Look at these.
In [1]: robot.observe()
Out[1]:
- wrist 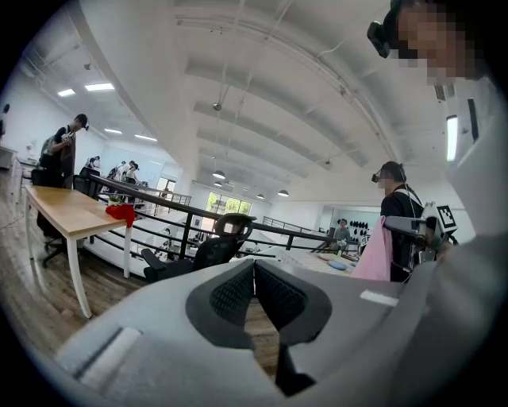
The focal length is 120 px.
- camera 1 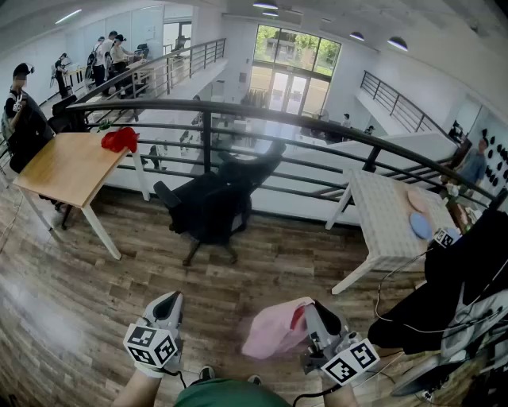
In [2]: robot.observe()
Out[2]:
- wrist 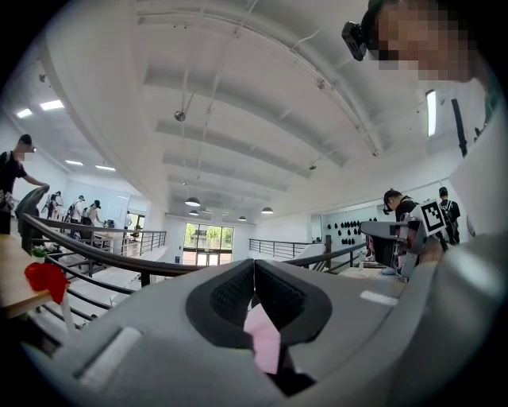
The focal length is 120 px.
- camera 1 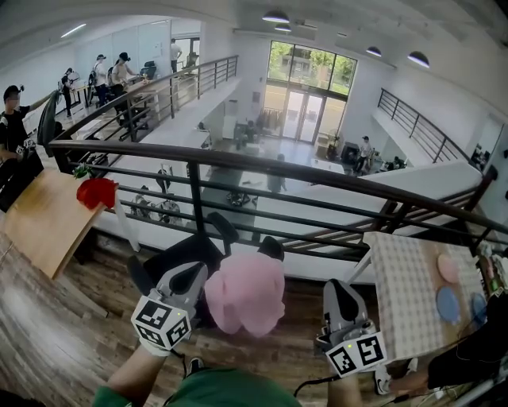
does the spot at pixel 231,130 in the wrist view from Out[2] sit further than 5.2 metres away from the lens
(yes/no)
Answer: no
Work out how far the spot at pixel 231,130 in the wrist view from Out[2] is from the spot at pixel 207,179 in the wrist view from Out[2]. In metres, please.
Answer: 3.10 metres or so.
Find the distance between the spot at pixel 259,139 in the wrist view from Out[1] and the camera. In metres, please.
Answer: It's roughly 4.43 metres from the lens.
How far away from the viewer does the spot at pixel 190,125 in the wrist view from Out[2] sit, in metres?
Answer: About 2.74 metres.
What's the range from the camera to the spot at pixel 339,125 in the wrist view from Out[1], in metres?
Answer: The depth is 2.47 metres.
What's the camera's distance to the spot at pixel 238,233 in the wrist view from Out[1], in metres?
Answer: Depth: 0.76 metres.
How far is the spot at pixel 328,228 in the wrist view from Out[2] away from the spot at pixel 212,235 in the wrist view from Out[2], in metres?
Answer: That's roughly 7.27 metres.
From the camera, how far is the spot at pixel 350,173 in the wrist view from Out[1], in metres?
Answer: It's 4.20 metres away.
